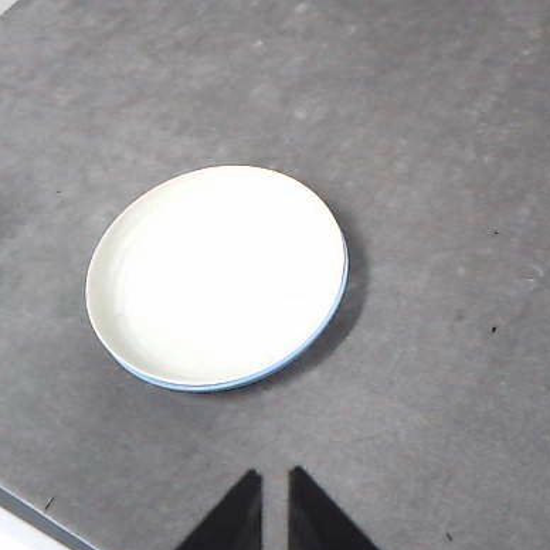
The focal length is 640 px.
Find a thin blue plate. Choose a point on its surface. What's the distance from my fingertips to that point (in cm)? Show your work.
Where the fingertips would meet: at (277, 490), depth ≈ 12.3 cm
Thin blue plate: at (318, 322), depth ≈ 44.8 cm
Ahead = object depth - fingertip depth = 44.8 - 12.3 = 32.5 cm
Right of the fingertips ≈ 3.1 cm
Down from the fingertips ≈ -4.0 cm
Straight-line distance = sqrt(ahead^2 + right^2 + down^2) = sqrt(32.5^2 + 3.1^2 + (-4.0)^2) = 32.9 cm
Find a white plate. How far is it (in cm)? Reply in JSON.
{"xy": [216, 275], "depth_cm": 51.2}
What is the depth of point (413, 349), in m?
0.445
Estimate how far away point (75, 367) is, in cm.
50.7
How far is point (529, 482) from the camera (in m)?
0.382
